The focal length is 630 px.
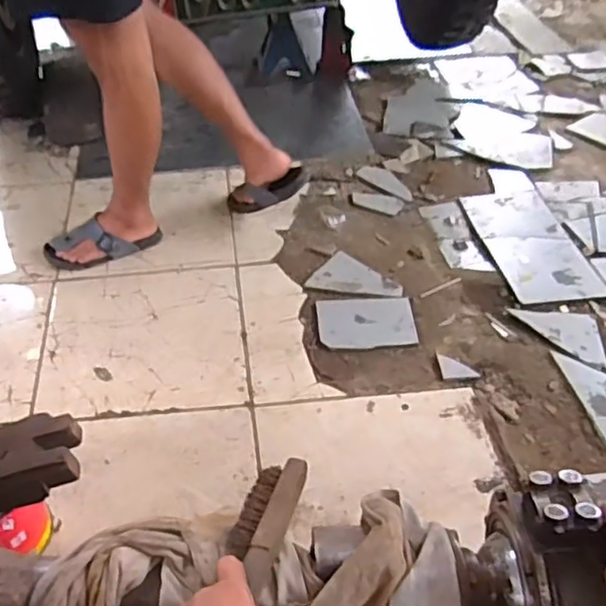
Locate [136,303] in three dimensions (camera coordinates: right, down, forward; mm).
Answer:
(-352, 8, 1294)

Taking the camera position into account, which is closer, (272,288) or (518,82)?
(272,288)

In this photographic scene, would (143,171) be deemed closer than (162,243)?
Yes

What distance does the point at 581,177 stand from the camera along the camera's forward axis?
165.8 centimetres

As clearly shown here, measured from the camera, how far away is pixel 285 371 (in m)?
1.175

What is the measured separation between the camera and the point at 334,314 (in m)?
1.280

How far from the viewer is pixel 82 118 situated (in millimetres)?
1679

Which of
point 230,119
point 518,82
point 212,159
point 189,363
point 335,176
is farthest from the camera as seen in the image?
point 518,82

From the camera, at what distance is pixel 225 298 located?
1312mm

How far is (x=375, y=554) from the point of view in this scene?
529mm

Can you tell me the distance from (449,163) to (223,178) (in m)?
0.570

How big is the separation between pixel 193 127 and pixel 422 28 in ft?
2.360

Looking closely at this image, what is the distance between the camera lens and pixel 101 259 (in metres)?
1.359

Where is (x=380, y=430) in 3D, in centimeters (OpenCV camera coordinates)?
(12.6, 22.4, 107.2)

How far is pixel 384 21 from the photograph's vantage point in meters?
2.035

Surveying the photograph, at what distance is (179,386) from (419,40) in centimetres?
136.4

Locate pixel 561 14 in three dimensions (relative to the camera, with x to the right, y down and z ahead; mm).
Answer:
(846, -940, 2416)

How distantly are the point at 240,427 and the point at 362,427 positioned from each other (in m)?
0.211

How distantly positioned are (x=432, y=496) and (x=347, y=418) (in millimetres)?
202

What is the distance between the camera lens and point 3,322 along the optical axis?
123.7cm

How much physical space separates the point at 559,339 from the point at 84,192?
1.116 metres

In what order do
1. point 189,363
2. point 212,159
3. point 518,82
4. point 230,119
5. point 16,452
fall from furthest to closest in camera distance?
point 518,82 > point 212,159 > point 230,119 > point 189,363 > point 16,452
